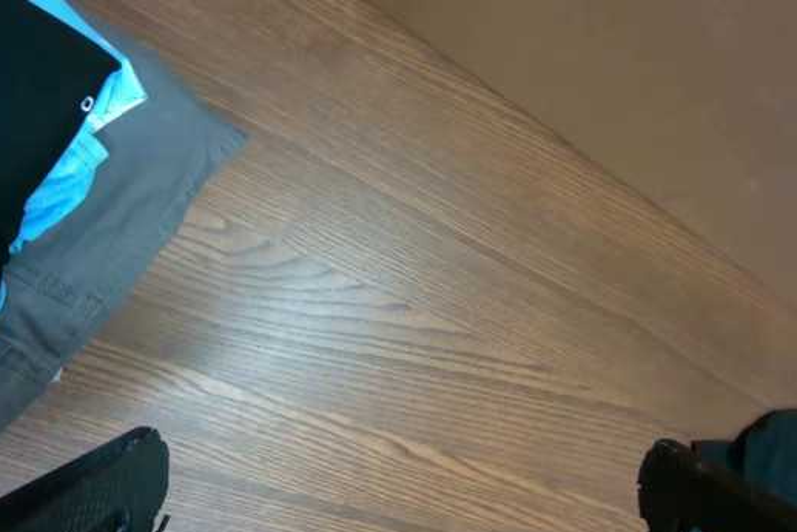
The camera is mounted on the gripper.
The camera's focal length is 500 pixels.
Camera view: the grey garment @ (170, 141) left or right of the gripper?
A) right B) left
B
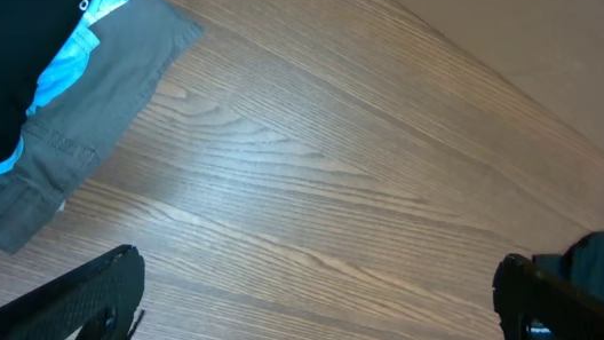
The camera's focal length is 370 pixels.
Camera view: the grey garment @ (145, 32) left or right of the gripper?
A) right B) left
B
